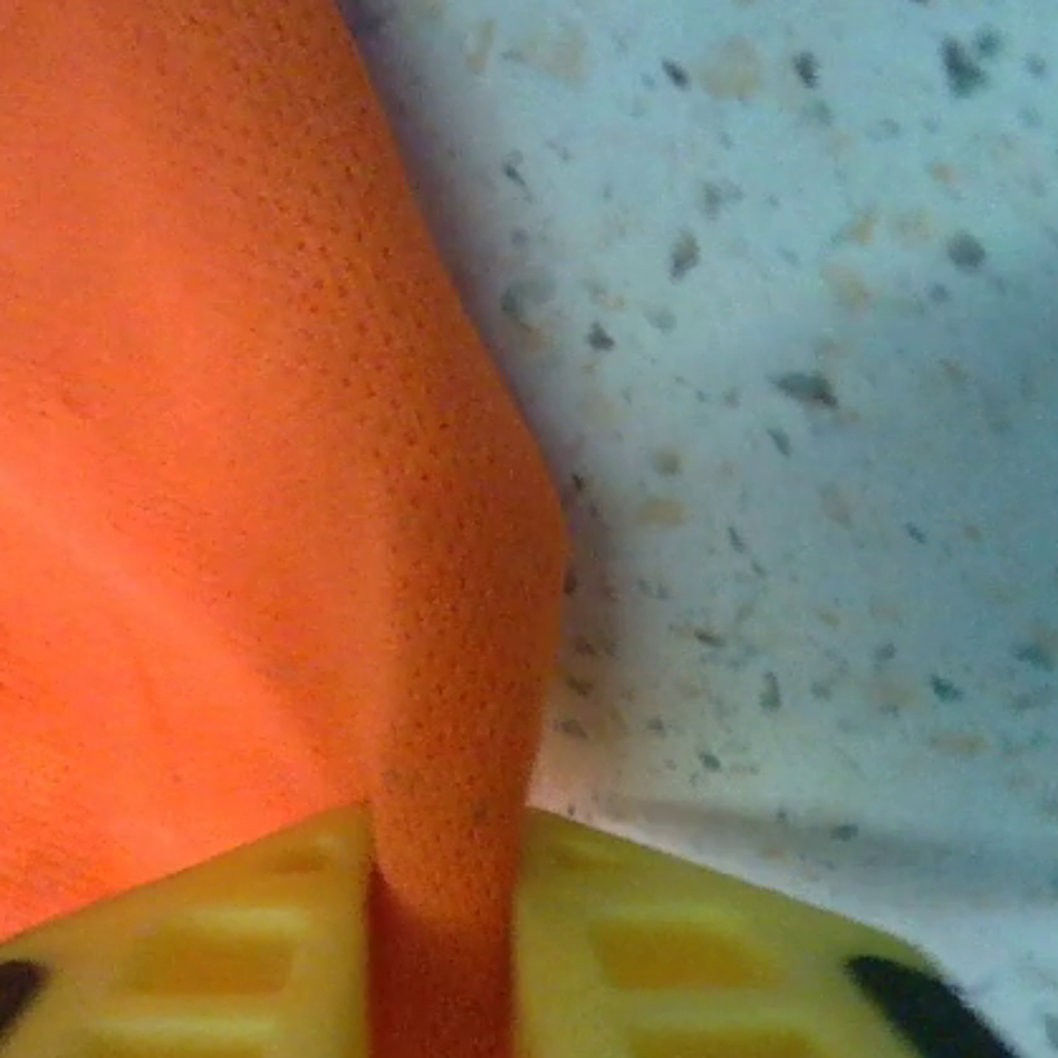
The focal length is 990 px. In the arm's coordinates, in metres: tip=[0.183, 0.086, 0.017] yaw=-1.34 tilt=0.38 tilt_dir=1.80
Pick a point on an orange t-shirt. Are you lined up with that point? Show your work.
Orange t-shirt: pixel (84, 516)
Spot straight below the gripper: (437, 857)
Error right in the picture ≈ -0.040 m
Error up in the picture ≈ 0.025 m
Picture right, in the arm's axes = (cos(yaw), sin(yaw)) = (cos(-1.34), sin(-1.34)) = (0.229, -0.973)
Picture up, in the arm's axes = (-sin(yaw), cos(yaw)) = (0.973, 0.229)
Move = error right × picture right + error up × picture up = -0.040 × (0.229, -0.973) + 0.025 × (0.973, 0.229) = (0.015, 0.045) m
Target = tip + move = (0.183, 0.086) + (0.015, 0.045) = (0.198, 0.131) m
Distance to move = √(0.015² + 0.045²) = 0.047 m
Lined up (within 0.02 m)? 0.047 ≥ 0.02, so no
